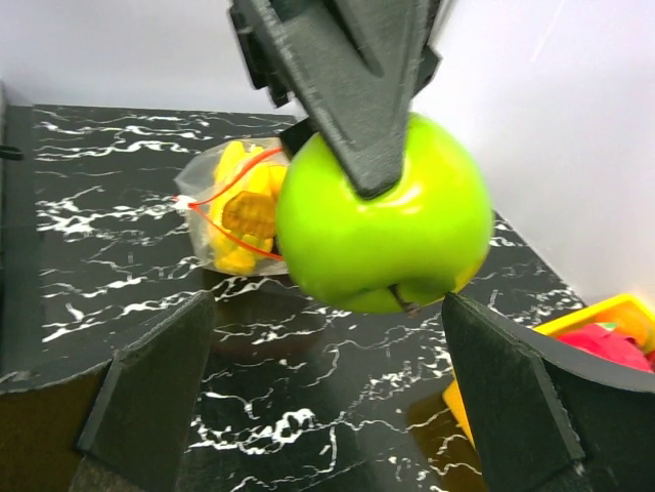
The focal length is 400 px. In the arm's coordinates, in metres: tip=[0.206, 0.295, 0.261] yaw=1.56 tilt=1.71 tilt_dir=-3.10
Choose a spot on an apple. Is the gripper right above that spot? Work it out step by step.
Apple: pixel (387, 253)
Where the gripper would land: (326, 302)
Offset right in the picture ≈ 0.008 m
Offset up in the picture ≈ -0.007 m, after correcting for the viewing angle (in raw pixels, the point is above the landing spot)
Picture right, in the arm's axes = (cos(yaw), sin(yaw)) = (cos(1.56), sin(1.56)) = (0.011, 1.000)
Picture up, in the arm's axes = (-sin(yaw), cos(yaw)) = (-1.000, 0.011)
Move = offset right · picture right + offset up · picture up = 0.008 · (0.011, 1.000) + (-0.007) · (-1.000, 0.011) = (0.007, 0.008) m
New position = tip + move = (0.206, 0.295) + (0.007, 0.008) = (0.213, 0.303) m
Length of the move = √(0.007² + 0.008²) = 0.011 m
Lined up (within 0.02 m)? 0.011 < 0.02, so yes
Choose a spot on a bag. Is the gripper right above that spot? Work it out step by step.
Bag: pixel (230, 185)
Where the gripper would land: (326, 302)
Offset right in the picture ≈ -0.061 m
Offset up in the picture ≈ 0.209 m
Picture right, in the arm's axes = (cos(yaw), sin(yaw)) = (cos(1.56), sin(1.56)) = (0.011, 1.000)
Picture up, in the arm's axes = (-sin(yaw), cos(yaw)) = (-1.000, 0.011)
Move = offset right · picture right + offset up · picture up = -0.061 · (0.011, 1.000) + 0.209 · (-1.000, 0.011) = (-0.210, -0.059) m
New position = tip + move = (0.206, 0.295) + (-0.210, -0.059) = (-0.004, 0.236) m
Length of the move = √((-0.210)² + (-0.059)²) = 0.218 m
Lined up (within 0.02 m)? 0.218 ≥ 0.02, so no
